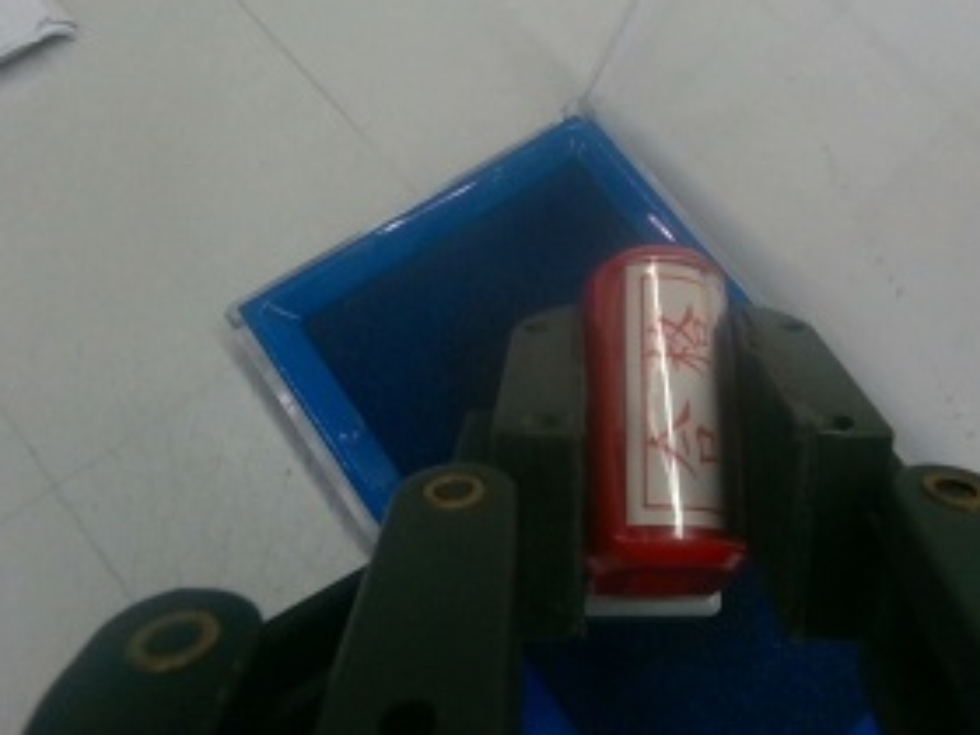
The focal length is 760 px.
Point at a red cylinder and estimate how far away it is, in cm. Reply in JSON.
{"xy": [666, 551], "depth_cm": 8.3}
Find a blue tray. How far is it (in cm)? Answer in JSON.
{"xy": [376, 334], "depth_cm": 14.5}
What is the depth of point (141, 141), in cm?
17.2
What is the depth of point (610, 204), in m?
0.161
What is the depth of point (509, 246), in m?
0.155
